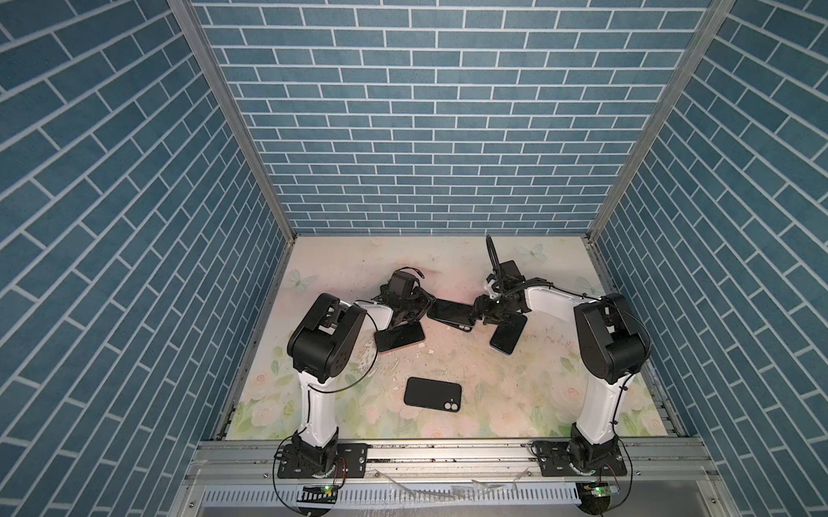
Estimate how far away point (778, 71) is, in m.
0.610
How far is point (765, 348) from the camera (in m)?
0.632
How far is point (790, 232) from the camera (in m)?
0.582
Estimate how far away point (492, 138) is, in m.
0.966
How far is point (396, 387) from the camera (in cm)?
86.6
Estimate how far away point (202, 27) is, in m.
0.748
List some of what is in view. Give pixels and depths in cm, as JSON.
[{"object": "black phone case", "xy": [421, 392], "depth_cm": 85.4}, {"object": "aluminium front rail", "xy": [203, 462], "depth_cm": 75.7}, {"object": "white slotted cable duct", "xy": [209, 496], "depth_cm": 71.2}, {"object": "blue-edged black phone", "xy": [504, 340], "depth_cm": 96.7}]
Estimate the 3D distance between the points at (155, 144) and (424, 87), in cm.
62.5
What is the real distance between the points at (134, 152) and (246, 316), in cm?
52.8
